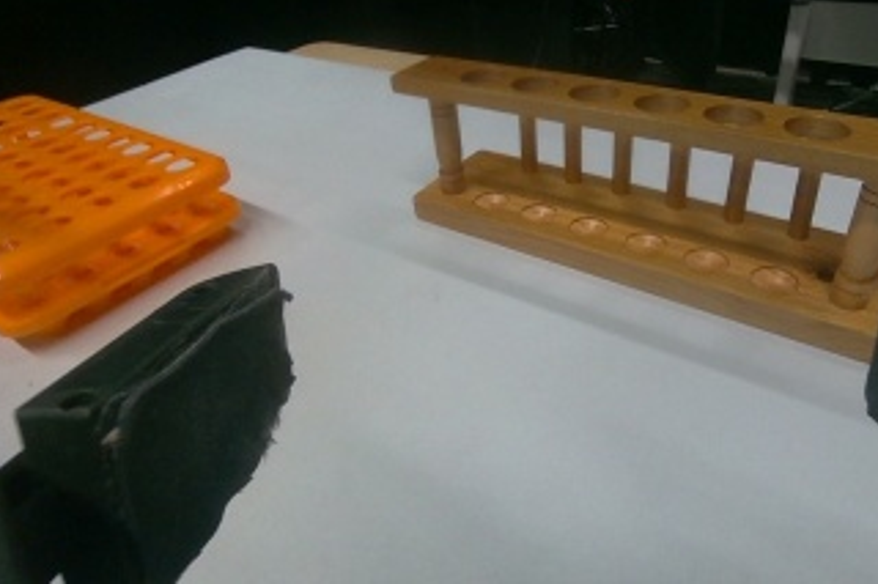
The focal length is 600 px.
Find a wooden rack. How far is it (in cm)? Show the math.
Location: (797, 278)
Edges: (650, 292), (680, 91)
Size in pixels = √((680 − 650)² + (292 − 91)²) = 203 px
True size ≈ 9.0 cm
Depth = focal length × true size ÷ size in pixels = 600 × 9.0 ÷ 203 = 26.6 cm
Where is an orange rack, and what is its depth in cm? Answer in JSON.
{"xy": [102, 198], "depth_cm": 29.7}
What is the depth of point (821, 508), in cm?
18.9
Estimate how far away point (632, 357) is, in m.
0.248
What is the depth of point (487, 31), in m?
1.611
